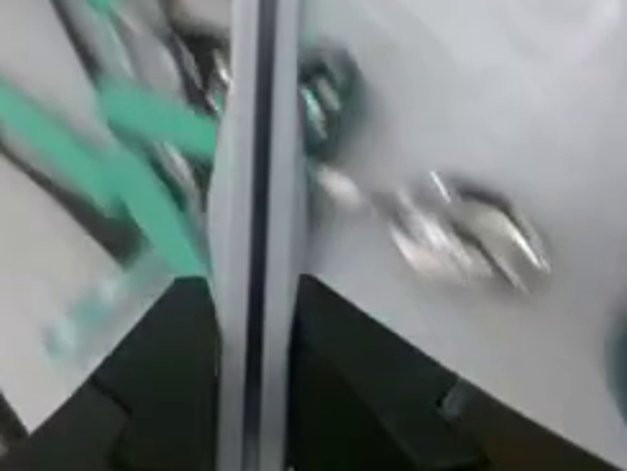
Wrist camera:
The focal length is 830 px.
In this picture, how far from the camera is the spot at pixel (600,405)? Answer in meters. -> 0.32 meters
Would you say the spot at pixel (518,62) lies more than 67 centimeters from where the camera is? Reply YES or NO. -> NO
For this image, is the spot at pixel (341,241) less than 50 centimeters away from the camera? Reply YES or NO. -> YES
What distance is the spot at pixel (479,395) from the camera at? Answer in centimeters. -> 8 centimeters
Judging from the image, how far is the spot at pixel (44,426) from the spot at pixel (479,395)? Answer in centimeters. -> 4 centimeters
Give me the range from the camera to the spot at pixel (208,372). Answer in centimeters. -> 8 centimeters
